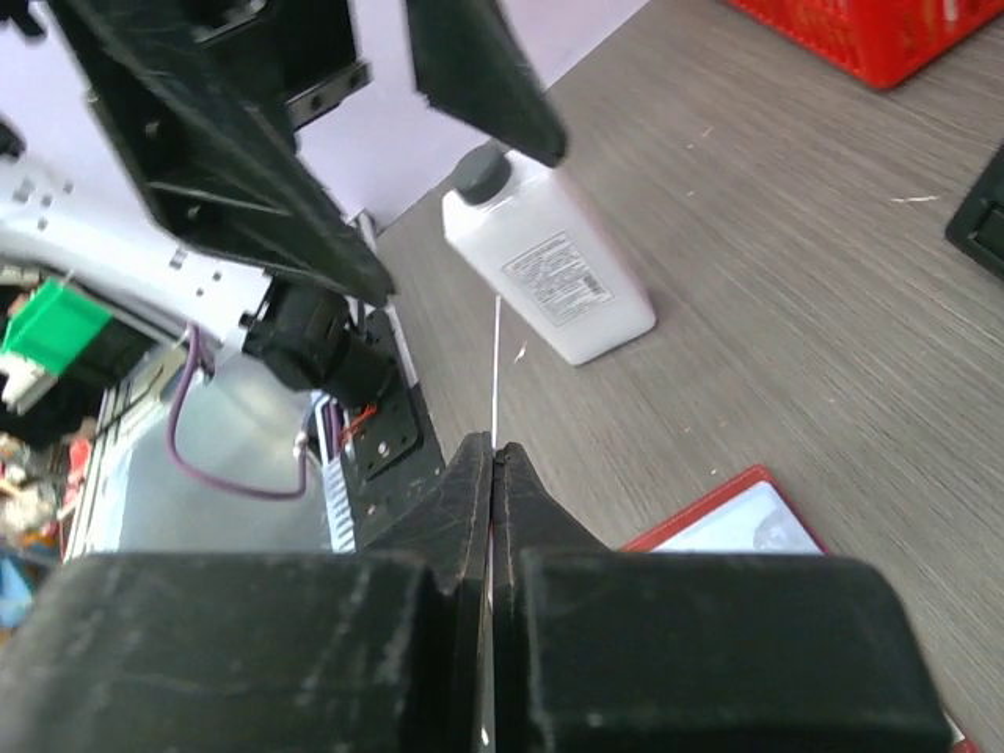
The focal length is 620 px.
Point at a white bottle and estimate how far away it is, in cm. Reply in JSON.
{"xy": [513, 220], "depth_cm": 35.4}
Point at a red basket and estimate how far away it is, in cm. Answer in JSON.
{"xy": [880, 40], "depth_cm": 39.5}
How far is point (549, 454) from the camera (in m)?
0.448
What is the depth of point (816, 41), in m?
0.462
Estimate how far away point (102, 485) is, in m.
0.872
